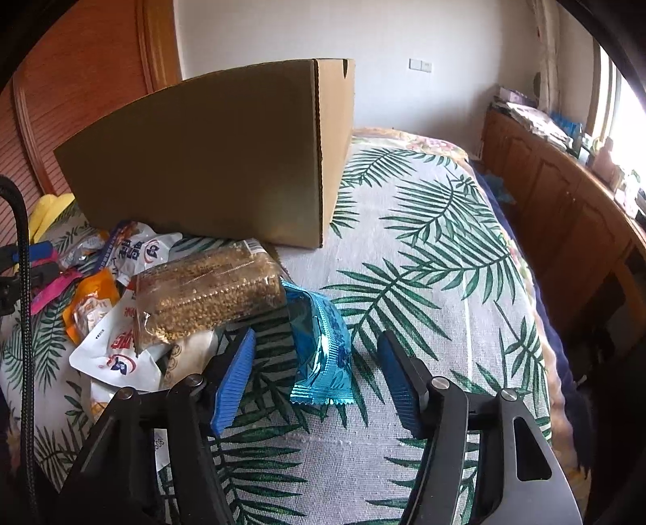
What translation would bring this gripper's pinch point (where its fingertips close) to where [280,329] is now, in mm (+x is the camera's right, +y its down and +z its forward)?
(-21, -2, 6)

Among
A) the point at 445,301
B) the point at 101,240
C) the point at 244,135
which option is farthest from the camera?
the point at 101,240

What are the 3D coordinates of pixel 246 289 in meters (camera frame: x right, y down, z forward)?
(-0.035, 0.011, 0.125)

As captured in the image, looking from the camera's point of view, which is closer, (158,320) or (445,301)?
(158,320)

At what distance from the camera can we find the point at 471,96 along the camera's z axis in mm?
1294

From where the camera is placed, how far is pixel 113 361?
9.4 cm

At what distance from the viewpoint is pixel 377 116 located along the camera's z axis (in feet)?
5.45

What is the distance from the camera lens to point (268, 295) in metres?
0.13

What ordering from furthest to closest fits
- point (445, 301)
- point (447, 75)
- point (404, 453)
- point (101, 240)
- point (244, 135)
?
point (447, 75) → point (101, 240) → point (445, 301) → point (244, 135) → point (404, 453)

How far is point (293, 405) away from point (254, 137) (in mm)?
138

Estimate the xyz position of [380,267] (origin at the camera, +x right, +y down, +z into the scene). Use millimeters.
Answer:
(43, 0, 163)

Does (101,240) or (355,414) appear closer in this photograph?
(355,414)

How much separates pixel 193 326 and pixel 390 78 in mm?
2025

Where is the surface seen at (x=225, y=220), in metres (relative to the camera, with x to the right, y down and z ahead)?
(-0.065, -0.034, 0.171)

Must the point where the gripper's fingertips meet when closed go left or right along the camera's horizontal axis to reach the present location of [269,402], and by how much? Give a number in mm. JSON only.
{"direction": "left", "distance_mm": 23}

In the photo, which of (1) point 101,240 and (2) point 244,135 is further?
(1) point 101,240

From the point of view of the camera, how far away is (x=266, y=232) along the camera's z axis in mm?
172

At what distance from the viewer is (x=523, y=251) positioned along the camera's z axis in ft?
3.47

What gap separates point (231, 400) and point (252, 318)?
67 millimetres

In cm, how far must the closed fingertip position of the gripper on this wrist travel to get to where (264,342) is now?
2.9

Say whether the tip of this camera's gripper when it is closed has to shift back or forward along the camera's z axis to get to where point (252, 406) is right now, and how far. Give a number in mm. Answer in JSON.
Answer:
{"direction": "back", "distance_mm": 24}

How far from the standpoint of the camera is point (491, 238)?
179mm

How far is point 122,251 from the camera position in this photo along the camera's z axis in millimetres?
163

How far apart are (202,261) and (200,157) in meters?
0.07

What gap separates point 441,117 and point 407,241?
6.575 ft

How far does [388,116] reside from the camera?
1643 mm

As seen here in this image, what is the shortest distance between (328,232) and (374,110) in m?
1.93
